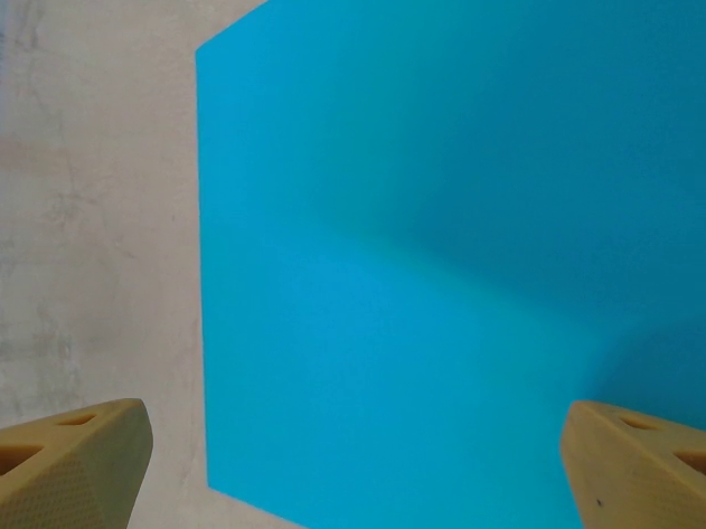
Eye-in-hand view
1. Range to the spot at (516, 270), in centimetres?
11.0
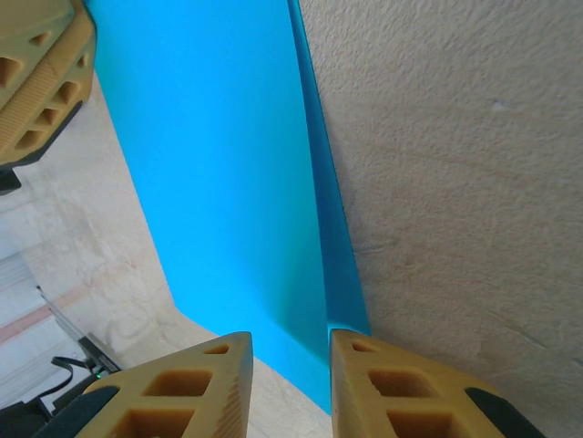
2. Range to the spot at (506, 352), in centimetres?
7.2
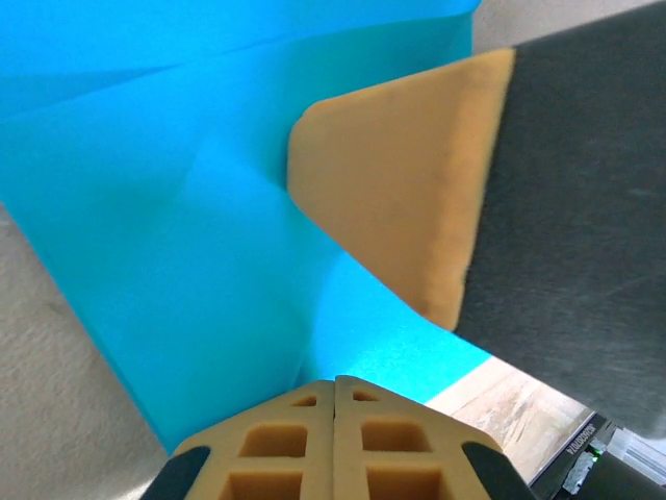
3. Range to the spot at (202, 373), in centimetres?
7.9
